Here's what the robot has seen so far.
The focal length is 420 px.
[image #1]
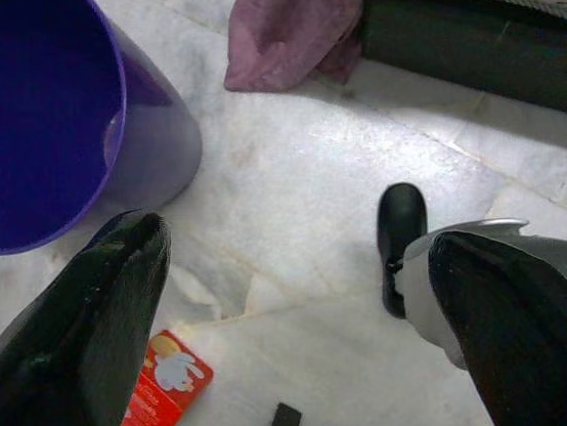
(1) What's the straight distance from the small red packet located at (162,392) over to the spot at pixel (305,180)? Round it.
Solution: around 35 cm
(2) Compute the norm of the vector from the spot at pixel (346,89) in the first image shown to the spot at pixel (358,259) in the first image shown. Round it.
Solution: around 25 cm
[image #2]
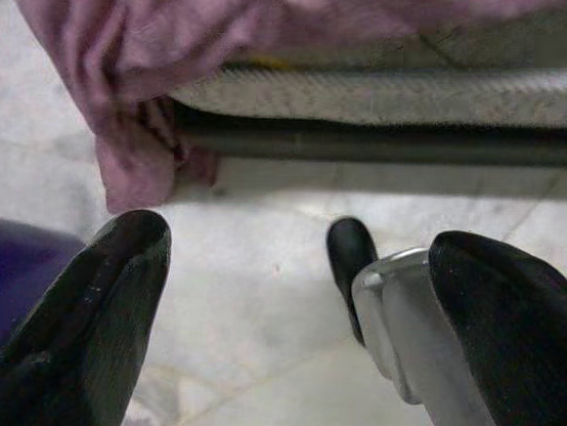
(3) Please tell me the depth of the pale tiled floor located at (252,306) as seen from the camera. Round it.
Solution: around 64 cm
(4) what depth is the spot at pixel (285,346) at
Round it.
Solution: around 63 cm
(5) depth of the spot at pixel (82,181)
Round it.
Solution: around 65 cm
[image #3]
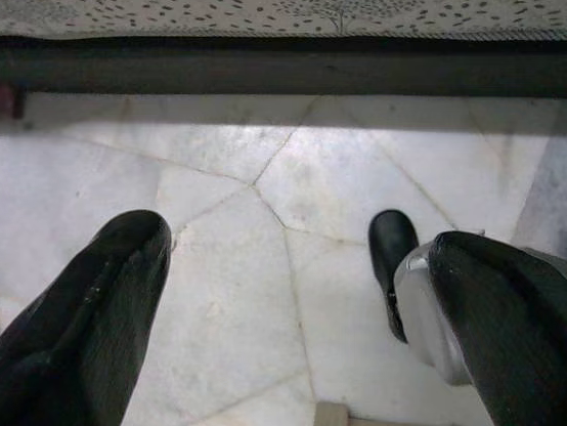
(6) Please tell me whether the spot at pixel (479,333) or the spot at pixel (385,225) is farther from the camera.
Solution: the spot at pixel (385,225)
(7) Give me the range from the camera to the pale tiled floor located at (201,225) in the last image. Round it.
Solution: around 67 cm
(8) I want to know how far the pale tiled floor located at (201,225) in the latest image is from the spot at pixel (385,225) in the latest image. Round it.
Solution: around 29 cm
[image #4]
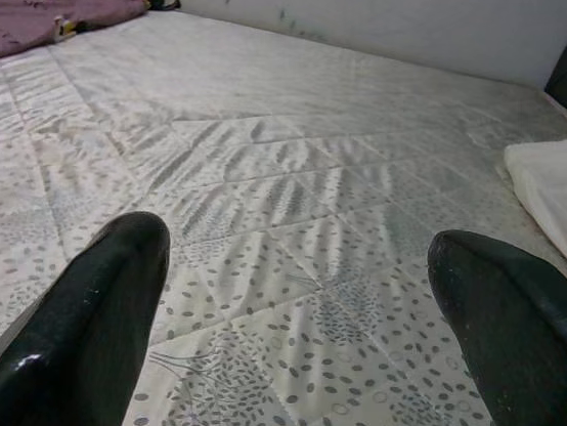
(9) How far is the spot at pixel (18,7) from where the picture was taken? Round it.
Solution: around 94 cm
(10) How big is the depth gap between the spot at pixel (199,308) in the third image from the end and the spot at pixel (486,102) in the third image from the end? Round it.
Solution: around 37 cm
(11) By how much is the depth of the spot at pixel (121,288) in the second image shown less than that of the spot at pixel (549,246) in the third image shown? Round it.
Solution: 51 cm
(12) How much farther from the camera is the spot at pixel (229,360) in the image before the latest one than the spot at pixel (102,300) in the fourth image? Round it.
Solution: 59 cm
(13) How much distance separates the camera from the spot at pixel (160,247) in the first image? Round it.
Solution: around 9 cm
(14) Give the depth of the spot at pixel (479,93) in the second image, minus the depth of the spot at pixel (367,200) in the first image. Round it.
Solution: -33 cm
